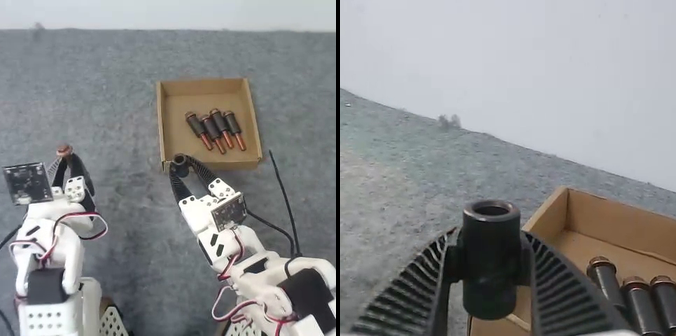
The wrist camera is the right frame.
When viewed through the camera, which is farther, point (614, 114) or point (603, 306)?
point (614, 114)

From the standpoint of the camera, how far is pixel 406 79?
0.586m

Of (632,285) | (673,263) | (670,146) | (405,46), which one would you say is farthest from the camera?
(405,46)

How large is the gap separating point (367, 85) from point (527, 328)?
0.586 m

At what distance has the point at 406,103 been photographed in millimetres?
603

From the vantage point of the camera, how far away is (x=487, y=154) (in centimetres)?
46.5

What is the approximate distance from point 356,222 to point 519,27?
311 millimetres

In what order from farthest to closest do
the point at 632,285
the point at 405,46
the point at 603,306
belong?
the point at 405,46 > the point at 632,285 > the point at 603,306

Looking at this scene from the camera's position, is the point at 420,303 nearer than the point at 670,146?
Yes

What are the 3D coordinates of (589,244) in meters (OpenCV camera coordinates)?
(0.068, 0.064, 0.297)

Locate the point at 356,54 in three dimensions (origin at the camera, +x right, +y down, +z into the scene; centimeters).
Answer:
(-26.5, -20.0, 62.8)

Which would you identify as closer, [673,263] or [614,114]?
[673,263]

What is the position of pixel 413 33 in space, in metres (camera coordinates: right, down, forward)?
(-0.146, -0.208, 0.549)

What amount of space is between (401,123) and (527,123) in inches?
7.76

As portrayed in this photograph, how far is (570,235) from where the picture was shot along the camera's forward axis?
30.6cm

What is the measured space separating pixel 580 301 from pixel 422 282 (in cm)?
4.1

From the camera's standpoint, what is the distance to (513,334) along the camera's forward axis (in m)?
0.169

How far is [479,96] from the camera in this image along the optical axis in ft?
1.717

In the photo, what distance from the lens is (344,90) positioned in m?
0.676

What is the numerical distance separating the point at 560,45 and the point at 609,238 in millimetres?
253

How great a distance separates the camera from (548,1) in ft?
1.403

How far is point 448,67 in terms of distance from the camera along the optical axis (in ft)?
1.760

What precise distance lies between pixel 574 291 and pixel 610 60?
37.4 cm
